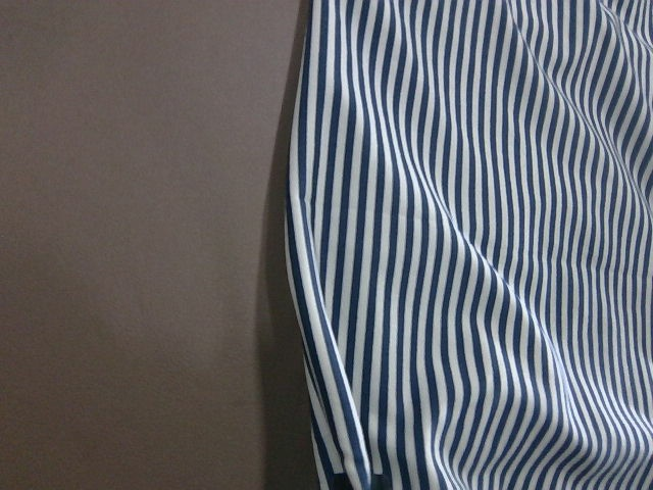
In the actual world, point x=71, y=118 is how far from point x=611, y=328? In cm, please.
24.9 centimetres.
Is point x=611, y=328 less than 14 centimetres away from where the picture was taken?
Nope.
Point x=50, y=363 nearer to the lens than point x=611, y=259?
Yep.
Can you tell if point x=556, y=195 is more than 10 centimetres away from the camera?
Yep.
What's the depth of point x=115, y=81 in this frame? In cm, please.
15.5 centimetres.
